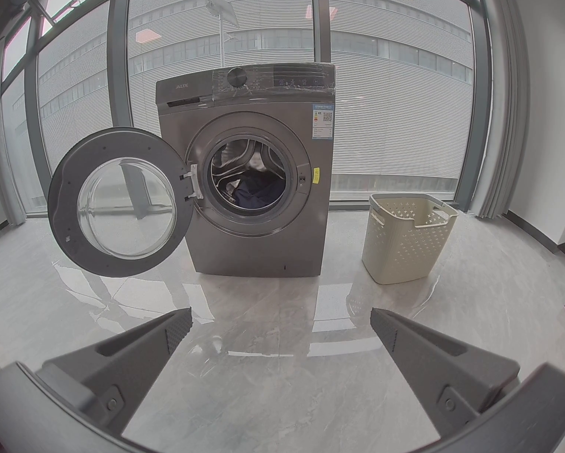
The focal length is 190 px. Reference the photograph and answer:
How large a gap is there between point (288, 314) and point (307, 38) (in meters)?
1.597

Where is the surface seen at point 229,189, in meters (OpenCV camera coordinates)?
(-0.229, -0.157, 0.799)

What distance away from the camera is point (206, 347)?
1.879ft

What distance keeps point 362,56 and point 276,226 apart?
1267 millimetres

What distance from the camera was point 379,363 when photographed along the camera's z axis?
51.3 centimetres

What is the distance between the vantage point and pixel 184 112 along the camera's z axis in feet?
1.675

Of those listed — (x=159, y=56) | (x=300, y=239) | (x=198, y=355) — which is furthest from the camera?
(x=159, y=56)

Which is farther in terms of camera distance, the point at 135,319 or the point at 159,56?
the point at 159,56

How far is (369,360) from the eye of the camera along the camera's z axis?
1.734 ft

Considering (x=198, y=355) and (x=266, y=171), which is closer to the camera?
(x=198, y=355)

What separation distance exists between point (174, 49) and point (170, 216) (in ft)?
4.232

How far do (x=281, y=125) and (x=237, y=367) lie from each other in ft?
2.543

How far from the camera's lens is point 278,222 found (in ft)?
2.367

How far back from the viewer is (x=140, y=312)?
65.9cm

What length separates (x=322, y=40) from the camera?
2.694ft

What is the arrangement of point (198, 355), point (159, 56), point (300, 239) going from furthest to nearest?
point (159, 56)
point (300, 239)
point (198, 355)

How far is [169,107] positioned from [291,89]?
0.401m

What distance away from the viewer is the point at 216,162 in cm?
67.3

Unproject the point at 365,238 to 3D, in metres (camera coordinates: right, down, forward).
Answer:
(0.409, 0.063, 0.902)

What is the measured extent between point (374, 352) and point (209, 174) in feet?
2.787

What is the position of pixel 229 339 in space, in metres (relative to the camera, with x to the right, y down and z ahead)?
(-0.184, 0.400, 0.612)

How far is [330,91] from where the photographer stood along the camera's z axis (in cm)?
48.2

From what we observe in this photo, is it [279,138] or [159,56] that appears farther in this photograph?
[159,56]
